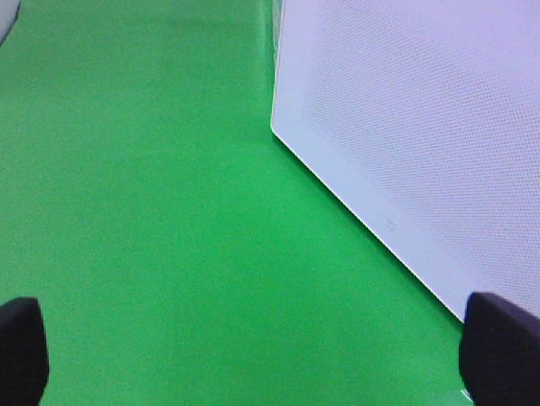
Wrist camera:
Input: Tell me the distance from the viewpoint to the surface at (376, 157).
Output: roughly 0.412 m
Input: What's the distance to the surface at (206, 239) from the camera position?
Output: roughly 0.441 m
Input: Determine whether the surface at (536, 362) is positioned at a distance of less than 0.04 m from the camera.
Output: no
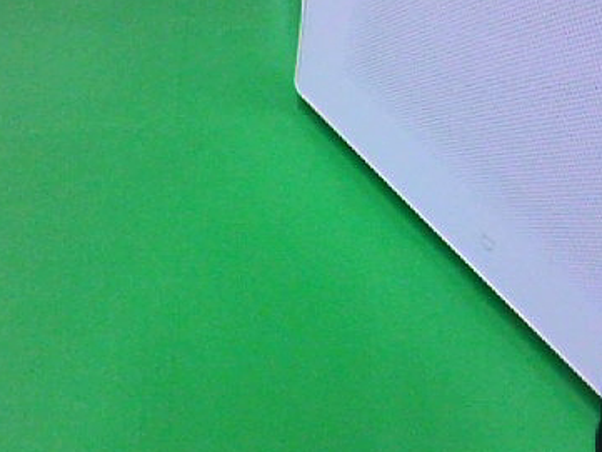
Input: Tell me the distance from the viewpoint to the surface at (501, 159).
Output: roughly 0.397 m
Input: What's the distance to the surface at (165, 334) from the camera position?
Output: roughly 0.411 m
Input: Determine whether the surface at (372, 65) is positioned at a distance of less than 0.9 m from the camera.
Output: yes
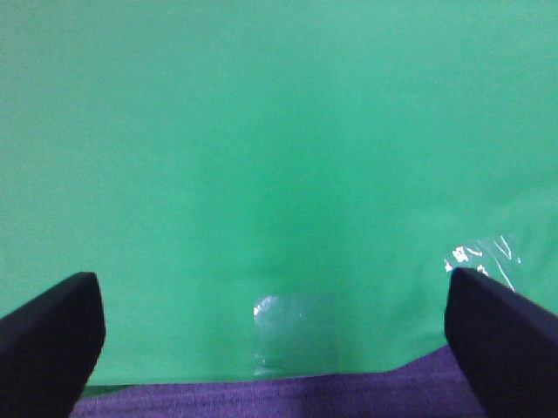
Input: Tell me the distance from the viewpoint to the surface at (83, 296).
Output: roughly 0.108 m
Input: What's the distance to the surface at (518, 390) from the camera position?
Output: roughly 0.091 m
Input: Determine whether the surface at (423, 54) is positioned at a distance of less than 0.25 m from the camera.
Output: no
